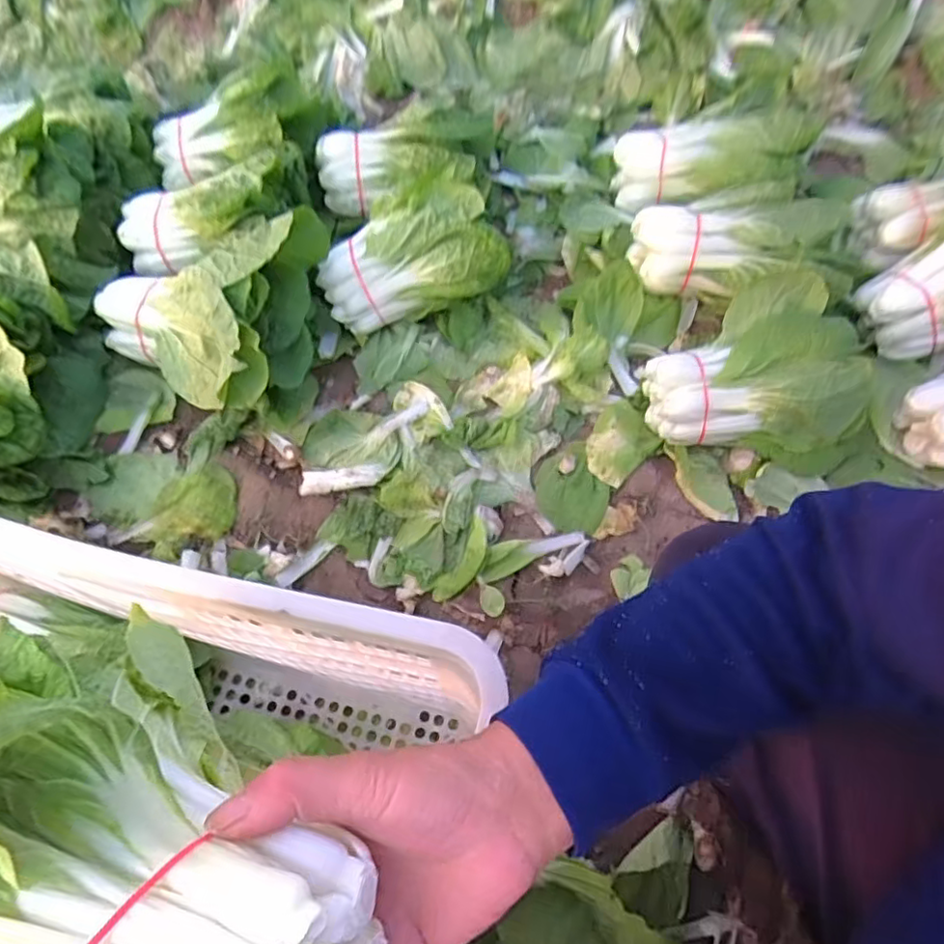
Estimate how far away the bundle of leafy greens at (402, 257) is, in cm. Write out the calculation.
Endpoints: (324, 299), (498, 229)
Physical span ~ 25.6 cm
Span in pixels = sqrt((498 - 324)**2 + (299 - 229)**2) = 188 px
Focal length ~ 620 px
Depth = focal length * physical span / span in pixels = 620 * 25.6 / 188 = 84.4 cm
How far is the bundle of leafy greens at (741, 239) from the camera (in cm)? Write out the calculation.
Endpoints: (625, 255), (846, 242)
Physical span ~ 30.1 cm
Span in pixels = sqrt((846 - 625)**2 + (255 - 242)**2) = 221 px
Depth = focal length * physical span / span in pixels = 620 * 30.1 / 221 = 84.4 cm
